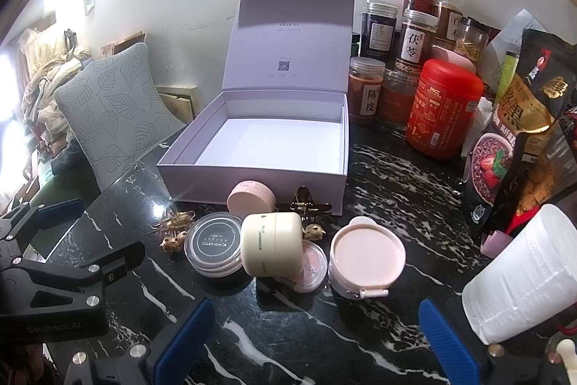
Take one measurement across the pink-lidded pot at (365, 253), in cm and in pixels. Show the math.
Actual span ≈ 5.6 cm
Opposite edges: (331, 242), (394, 280)
Span in pixels = √((394 - 331)² + (280 - 242)²) = 74 px
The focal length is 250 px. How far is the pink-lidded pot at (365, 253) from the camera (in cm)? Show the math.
Distance from the camera = focal length × actual span / span in pixels = 250 × 5.6 / 74 = 18.9 cm
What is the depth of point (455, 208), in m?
0.296
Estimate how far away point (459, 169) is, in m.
0.352
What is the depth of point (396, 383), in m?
0.169
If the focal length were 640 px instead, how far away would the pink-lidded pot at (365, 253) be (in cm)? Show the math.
Distance from the camera = focal length × actual span / span in pixels = 640 × 5.6 / 74 = 48.4 cm
